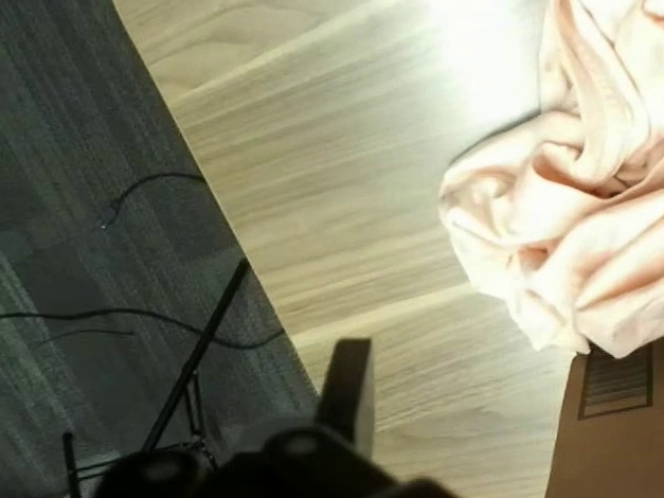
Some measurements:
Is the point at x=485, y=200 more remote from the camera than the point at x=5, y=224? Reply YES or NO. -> NO
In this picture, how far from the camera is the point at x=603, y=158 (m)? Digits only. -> 0.36
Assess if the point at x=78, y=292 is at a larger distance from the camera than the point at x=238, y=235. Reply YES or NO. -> YES
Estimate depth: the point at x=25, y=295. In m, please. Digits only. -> 1.63
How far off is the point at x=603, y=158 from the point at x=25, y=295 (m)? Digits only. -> 1.47
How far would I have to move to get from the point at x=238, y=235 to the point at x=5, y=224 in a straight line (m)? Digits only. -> 1.21
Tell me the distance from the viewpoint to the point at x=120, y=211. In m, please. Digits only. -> 1.47
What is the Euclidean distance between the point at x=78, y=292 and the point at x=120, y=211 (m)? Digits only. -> 0.22
